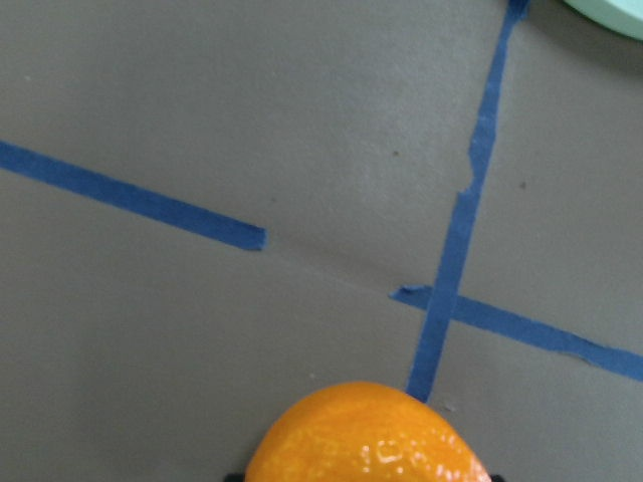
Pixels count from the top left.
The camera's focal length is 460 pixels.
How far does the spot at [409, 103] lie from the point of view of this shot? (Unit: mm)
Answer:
Its depth is about 194 millimetres.
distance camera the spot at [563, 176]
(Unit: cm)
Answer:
The depth is 19.8 centimetres.
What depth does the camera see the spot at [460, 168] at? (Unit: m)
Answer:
Close to 0.193 metres.
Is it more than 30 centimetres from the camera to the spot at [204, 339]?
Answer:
nope
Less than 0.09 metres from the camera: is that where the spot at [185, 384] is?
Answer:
nope
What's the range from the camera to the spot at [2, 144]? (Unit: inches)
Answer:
6.8 inches or so.
